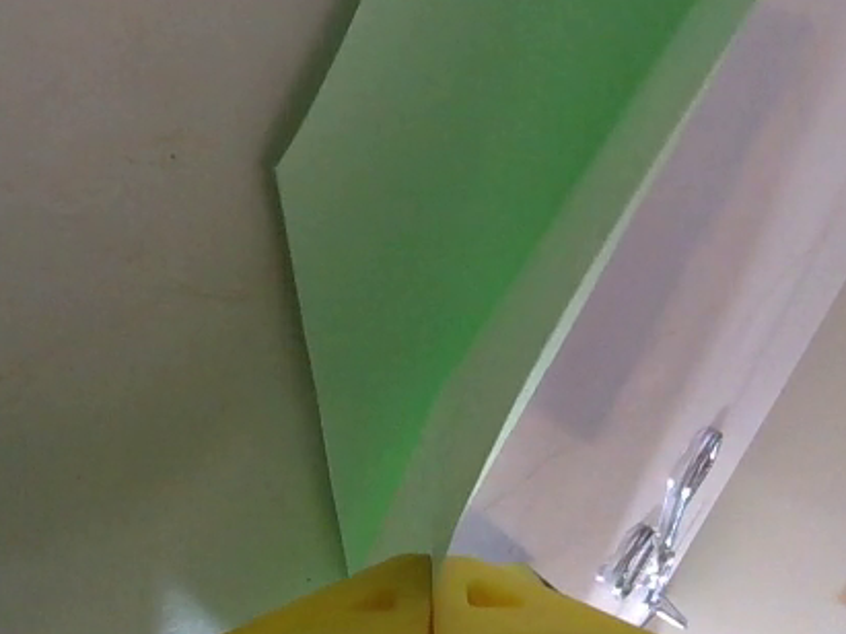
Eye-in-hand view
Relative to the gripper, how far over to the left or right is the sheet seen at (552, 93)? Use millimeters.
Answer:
Right by 13 millimeters.
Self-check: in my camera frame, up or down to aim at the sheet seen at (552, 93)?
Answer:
Up.
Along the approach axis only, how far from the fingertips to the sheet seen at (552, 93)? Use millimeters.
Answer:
About 22 millimeters.
